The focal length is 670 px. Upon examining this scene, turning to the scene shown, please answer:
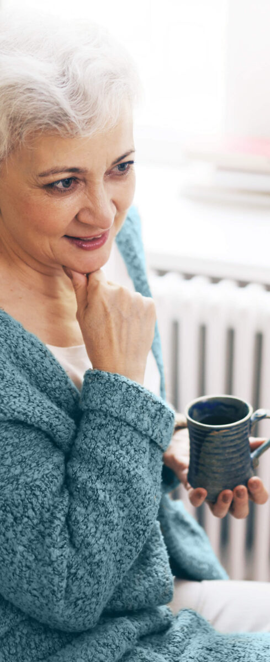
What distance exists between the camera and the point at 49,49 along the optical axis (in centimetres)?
82

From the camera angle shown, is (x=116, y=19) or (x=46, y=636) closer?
(x=46, y=636)

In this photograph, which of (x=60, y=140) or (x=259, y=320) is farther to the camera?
(x=259, y=320)

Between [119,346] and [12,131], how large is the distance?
31 centimetres

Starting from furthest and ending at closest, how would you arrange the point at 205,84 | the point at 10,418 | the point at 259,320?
the point at 205,84 > the point at 259,320 > the point at 10,418

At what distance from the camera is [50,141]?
0.82 meters

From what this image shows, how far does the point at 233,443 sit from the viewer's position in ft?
3.15

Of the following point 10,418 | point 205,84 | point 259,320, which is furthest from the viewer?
point 205,84

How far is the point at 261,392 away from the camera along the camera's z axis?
1581 mm

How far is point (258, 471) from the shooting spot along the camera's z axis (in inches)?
62.9

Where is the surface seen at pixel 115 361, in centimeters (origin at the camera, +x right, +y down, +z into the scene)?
(-3, 4, 90)

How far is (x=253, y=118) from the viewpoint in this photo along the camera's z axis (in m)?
1.72

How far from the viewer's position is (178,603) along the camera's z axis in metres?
1.12

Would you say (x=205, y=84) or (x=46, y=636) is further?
(x=205, y=84)

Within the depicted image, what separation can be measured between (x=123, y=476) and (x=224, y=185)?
1025 millimetres

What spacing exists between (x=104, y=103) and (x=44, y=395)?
1.26 ft

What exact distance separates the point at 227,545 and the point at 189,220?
0.87 m

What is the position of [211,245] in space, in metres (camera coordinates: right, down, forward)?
(0.18, -0.20, 1.55)

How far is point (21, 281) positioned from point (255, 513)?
3.08 ft

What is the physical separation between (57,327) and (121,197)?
22cm

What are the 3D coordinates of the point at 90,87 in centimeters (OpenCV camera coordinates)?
(-6, -30, 82)

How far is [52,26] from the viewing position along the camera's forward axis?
0.85 meters

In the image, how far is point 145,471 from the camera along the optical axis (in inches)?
34.0
